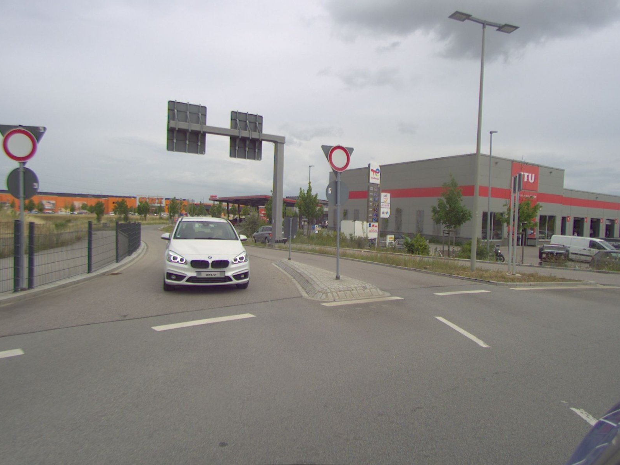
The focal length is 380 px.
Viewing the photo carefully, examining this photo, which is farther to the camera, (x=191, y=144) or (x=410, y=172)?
(x=410, y=172)

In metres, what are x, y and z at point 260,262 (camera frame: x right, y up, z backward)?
(-1.81, -1.06, -13.96)

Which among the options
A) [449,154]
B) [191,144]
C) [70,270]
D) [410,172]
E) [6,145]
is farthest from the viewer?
[410,172]

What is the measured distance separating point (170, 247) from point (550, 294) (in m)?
8.20

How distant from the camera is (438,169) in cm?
4192

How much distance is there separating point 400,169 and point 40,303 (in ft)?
144

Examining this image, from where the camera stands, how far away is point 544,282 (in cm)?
1046

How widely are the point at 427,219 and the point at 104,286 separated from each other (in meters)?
39.4

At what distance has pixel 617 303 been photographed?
780cm

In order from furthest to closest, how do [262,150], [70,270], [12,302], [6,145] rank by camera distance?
[262,150]
[70,270]
[6,145]
[12,302]

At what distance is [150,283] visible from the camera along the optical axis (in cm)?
861

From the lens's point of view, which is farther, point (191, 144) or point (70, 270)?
point (191, 144)

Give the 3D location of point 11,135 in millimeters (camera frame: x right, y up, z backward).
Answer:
(-5521, 1728, -6992)

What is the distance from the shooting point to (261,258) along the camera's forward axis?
1572cm

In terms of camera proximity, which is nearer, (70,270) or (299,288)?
(299,288)

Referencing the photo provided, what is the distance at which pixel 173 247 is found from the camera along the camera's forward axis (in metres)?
7.76

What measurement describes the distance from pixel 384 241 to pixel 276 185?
8.70m

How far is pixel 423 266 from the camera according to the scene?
13.6 meters

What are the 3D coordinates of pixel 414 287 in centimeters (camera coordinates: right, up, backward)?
(248, -126, -923)

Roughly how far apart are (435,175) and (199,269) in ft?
128

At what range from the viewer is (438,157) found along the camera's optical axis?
137ft

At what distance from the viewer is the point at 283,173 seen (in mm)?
26587

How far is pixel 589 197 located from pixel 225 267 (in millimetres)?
60402
